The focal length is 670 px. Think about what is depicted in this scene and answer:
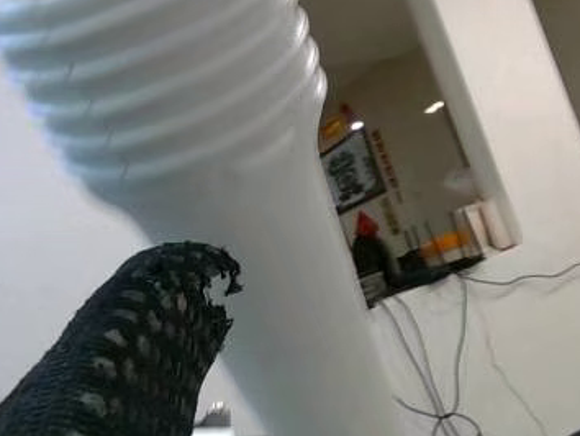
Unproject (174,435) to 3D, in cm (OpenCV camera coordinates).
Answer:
(-1.3, 2.5, 7.9)

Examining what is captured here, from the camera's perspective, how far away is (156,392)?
7.5 cm

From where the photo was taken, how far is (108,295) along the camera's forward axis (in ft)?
0.27

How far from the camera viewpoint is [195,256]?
99mm

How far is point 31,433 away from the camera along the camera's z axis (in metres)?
0.06

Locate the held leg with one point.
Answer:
[251,213]

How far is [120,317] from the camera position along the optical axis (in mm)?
77

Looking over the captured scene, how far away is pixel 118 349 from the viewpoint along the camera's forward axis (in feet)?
0.24

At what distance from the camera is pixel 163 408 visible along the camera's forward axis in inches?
3.02

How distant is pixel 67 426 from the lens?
2.54 inches
